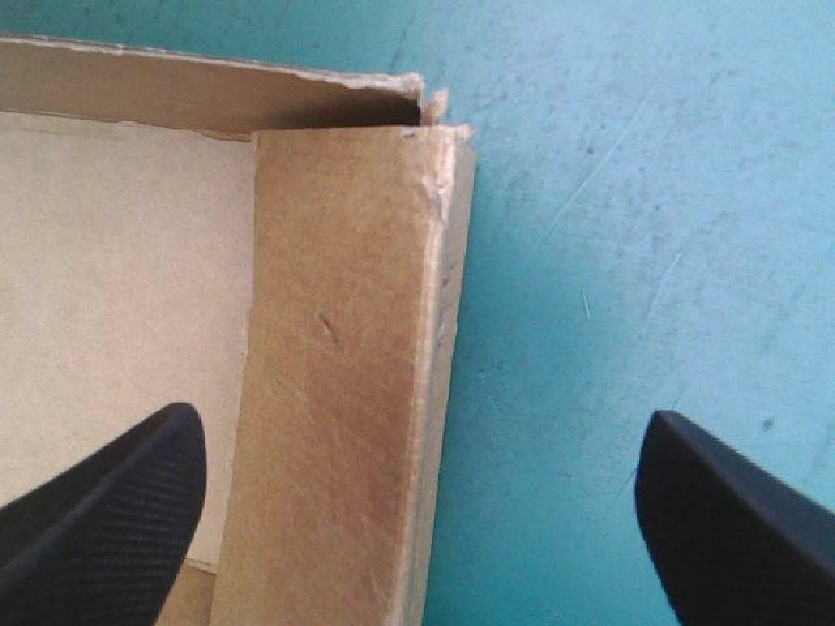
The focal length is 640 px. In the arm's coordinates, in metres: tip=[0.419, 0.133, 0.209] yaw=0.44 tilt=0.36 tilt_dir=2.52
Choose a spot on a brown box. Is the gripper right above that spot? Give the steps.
Brown box: at (232, 235)
Going straight down, the gripper lands at: (477, 349)
Gap right in the image ~ -0.096 m
Gap up in the image ~ 0.042 m
Image right, in the arm's axes = (cos(yaw), sin(yaw)) = (cos(0.44), sin(0.44)) = (0.905, 0.426)
Image up, in the arm's axes = (-sin(yaw), cos(yaw)) = (-0.426, 0.905)
Move = gap right * image right + gap up * image up = -0.096 * (0.905, 0.426) + 0.042 * (-0.426, 0.905) = (-0.105, -0.003) m
Target = tip + move = (0.419, 0.133) + (-0.105, -0.003) = (0.314, 0.130) m
Distance to move = sqrt((-0.105)**2 + (-0.003)**2) = 0.105 m
Lined up (within 0.02 m)? 0.105 >= 0.02, so no
